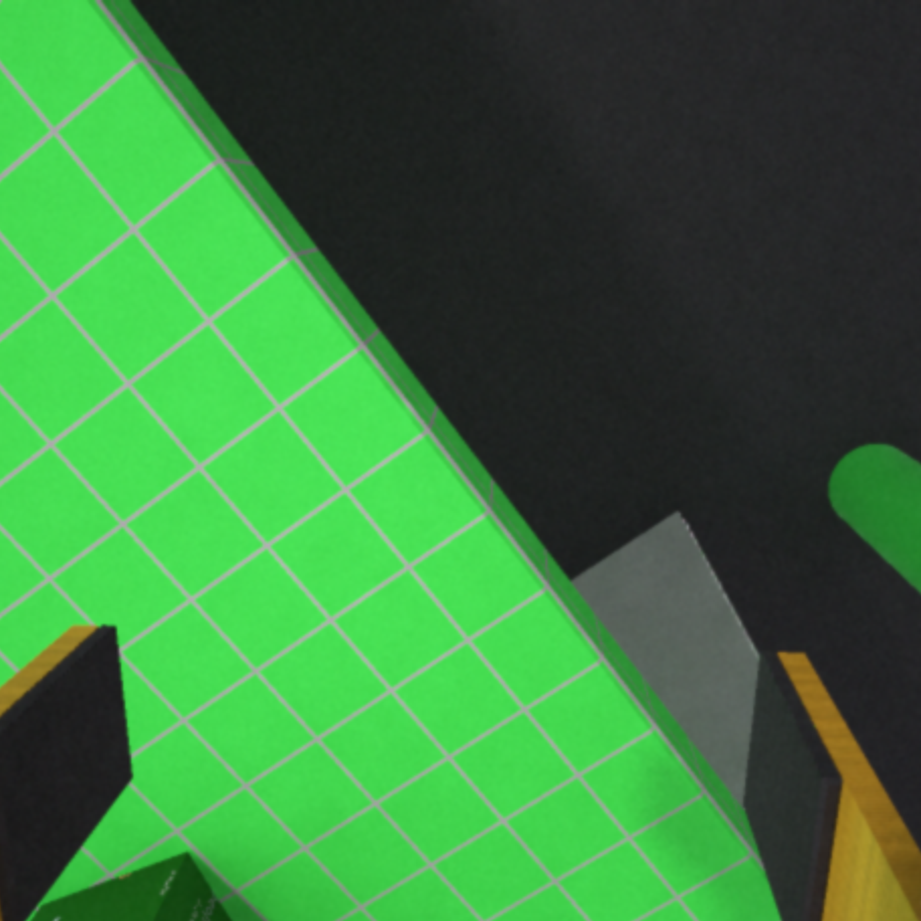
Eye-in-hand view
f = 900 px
pixel column 475, row 536 distance from fingertips: 4.6 inches
pixel column 259, row 732 forward distance from tips along the approach axis: 4.5 inches
L/R offset from the fingertips to pixel column 259, row 732: 2.6 inches left
